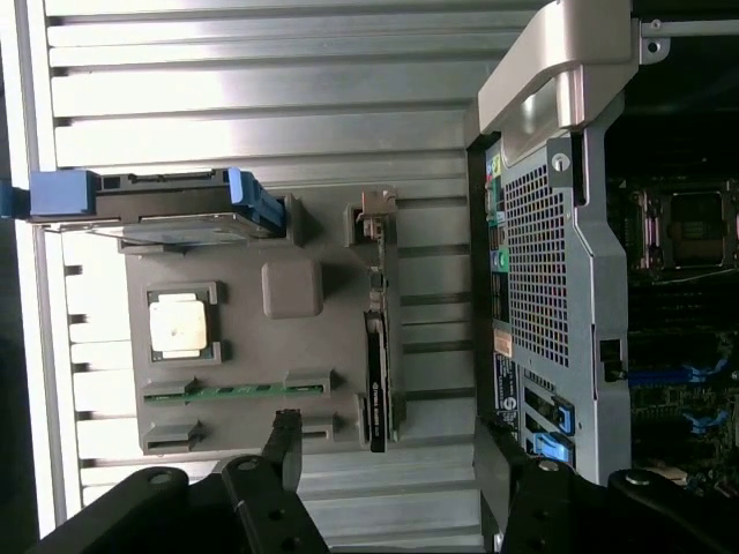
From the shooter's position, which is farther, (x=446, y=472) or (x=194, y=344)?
(x=446, y=472)

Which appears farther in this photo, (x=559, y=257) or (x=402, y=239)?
(x=402, y=239)

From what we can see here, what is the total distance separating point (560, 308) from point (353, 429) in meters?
0.204

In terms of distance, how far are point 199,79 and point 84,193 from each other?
20.1cm

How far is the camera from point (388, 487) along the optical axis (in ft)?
1.241

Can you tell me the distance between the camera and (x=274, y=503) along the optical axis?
0.086 meters

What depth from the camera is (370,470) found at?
0.378 m

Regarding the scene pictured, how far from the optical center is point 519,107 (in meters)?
0.264

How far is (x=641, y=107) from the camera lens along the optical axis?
0.342 m

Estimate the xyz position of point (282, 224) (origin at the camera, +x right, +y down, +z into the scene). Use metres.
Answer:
(-0.061, -0.041, 0.322)

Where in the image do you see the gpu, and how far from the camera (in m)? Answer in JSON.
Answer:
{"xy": [377, 369], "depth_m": 0.295}

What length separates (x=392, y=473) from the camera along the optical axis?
14.89 inches

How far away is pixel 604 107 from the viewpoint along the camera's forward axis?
0.694 feet

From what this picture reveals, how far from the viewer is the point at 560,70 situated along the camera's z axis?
0.214 m

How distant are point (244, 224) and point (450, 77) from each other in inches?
8.94

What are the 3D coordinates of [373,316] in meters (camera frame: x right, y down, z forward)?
(0.003, 0.023, 0.301)

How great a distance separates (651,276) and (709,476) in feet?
0.568

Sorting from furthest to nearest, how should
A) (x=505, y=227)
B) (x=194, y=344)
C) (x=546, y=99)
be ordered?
(x=194, y=344) > (x=505, y=227) > (x=546, y=99)
